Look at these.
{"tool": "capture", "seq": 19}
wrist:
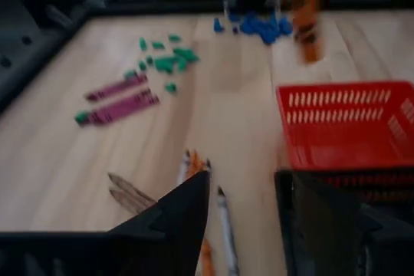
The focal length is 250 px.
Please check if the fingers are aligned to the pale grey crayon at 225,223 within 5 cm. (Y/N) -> N.
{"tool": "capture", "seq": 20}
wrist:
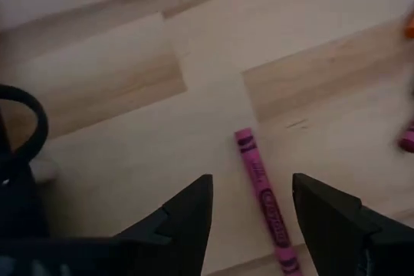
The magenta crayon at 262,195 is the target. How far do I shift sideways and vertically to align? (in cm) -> Right by 0.4 cm / down by 1.3 cm.
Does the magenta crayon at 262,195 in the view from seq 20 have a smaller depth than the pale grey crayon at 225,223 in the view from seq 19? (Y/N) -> Y.
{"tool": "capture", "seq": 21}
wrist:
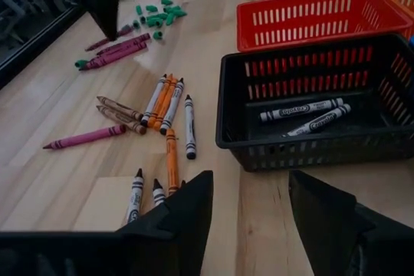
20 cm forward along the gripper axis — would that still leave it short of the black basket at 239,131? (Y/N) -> N.
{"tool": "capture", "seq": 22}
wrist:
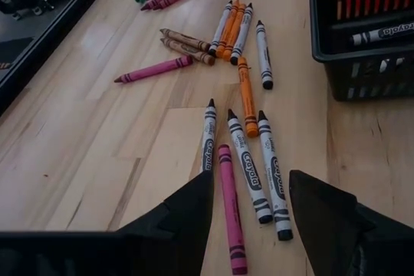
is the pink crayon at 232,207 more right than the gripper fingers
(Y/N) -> N.
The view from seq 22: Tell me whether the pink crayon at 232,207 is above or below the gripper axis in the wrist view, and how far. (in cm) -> Down by 3.6 cm.
